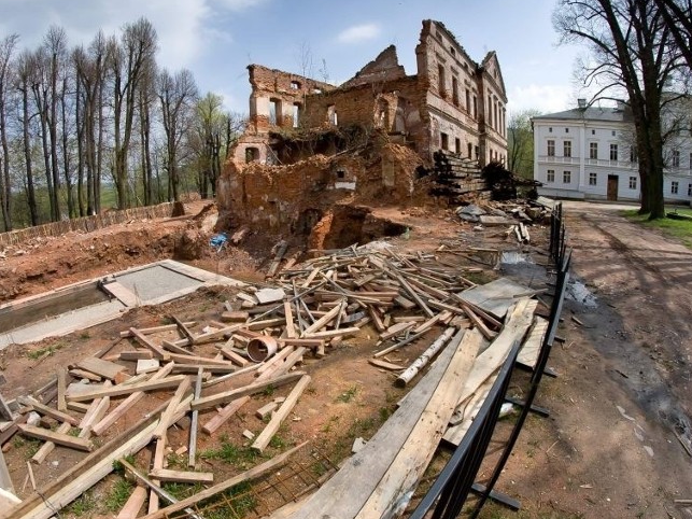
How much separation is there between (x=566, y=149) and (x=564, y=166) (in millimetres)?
1784

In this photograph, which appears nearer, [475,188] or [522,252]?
[522,252]

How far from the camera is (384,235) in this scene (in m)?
15.6

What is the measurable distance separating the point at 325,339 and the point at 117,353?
3.19 meters

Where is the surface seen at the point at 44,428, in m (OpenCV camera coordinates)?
(-3.44, 1.92, 4.89)

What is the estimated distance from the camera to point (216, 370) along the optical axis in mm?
5891

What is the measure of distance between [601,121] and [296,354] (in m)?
51.0

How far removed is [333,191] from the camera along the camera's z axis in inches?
739

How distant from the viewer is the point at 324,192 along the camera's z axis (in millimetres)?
18918

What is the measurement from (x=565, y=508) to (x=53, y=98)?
4072 centimetres

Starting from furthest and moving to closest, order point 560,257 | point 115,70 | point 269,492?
point 115,70
point 560,257
point 269,492

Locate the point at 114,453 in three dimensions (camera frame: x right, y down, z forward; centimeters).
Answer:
(-227, 190, 423)

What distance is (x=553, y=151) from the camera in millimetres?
47182

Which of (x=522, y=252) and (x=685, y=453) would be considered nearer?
(x=685, y=453)

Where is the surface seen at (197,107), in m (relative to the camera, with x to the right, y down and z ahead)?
(-15.50, -15.84, 45.26)

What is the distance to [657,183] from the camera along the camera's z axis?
20.3 metres

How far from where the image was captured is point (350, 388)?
5.40m

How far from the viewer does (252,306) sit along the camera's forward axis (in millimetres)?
8140

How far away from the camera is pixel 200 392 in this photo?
17.4 ft

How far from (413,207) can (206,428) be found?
14.1 meters

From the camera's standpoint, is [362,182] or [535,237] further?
[362,182]

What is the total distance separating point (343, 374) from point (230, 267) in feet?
45.4

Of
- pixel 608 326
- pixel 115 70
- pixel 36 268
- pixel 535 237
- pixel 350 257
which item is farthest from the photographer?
pixel 115 70
